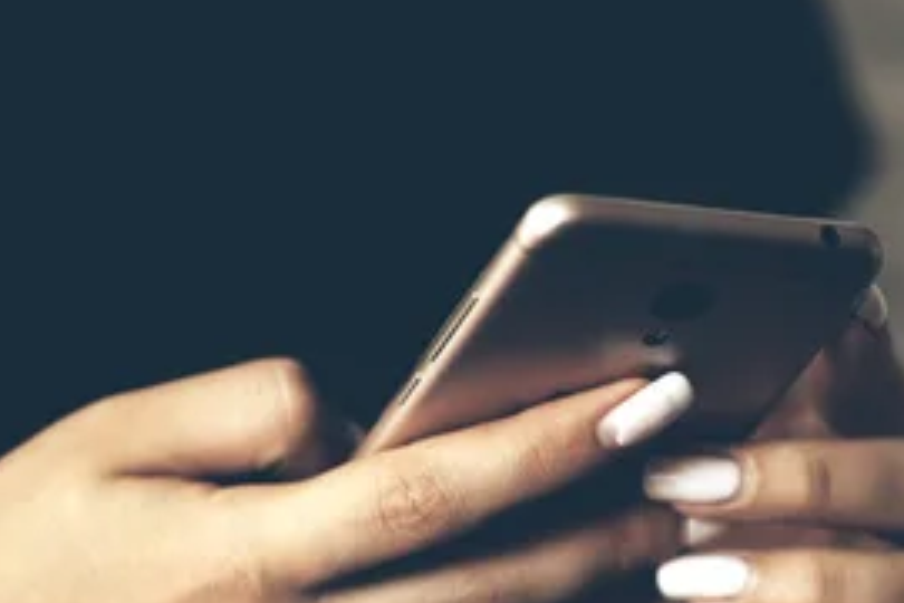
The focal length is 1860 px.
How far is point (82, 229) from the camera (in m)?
0.515
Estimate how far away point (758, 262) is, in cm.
35.4
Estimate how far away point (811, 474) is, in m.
0.414
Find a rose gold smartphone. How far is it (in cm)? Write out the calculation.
Pixel: (641, 316)
Edges: (359, 450), (875, 269)
Apparent size = √((875 - 359)² + (450 - 269)²) = 547 px
Physical size ≈ 10.6 cm
Distance = focal length · physical size / apparent size = 1860 · 10.6 / 547 = 36.0 cm
